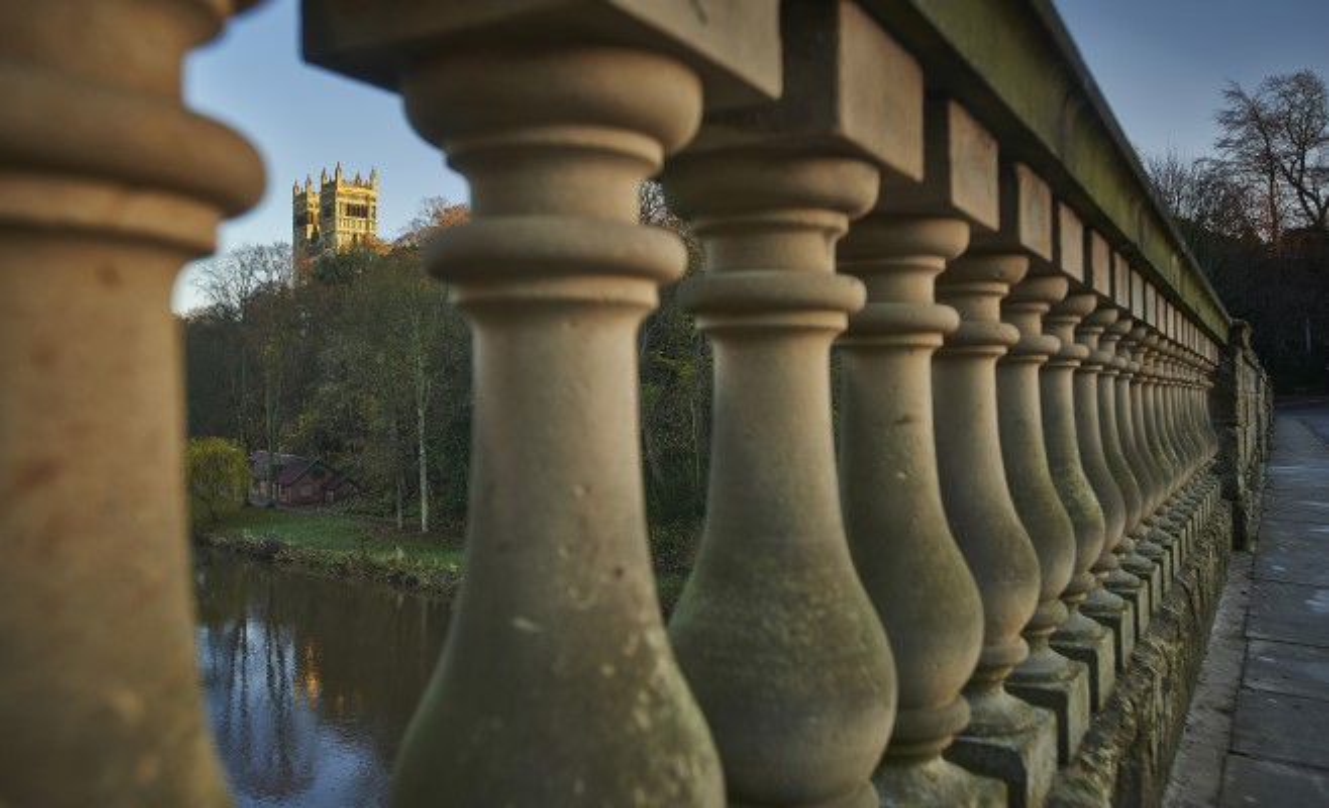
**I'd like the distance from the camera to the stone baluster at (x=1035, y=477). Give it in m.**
The depth is 1.871 metres.

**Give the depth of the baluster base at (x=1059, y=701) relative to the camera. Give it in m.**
The baluster base at (x=1059, y=701) sits about 1.830 metres away.

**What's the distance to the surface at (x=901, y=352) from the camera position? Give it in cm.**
I'd estimate 170.7 centimetres.

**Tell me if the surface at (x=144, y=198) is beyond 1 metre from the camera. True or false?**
true

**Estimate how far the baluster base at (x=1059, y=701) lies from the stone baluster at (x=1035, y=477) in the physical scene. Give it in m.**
approx 0.292 metres

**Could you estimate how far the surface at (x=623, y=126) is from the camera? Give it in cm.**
Approximately 154.4 centimetres.

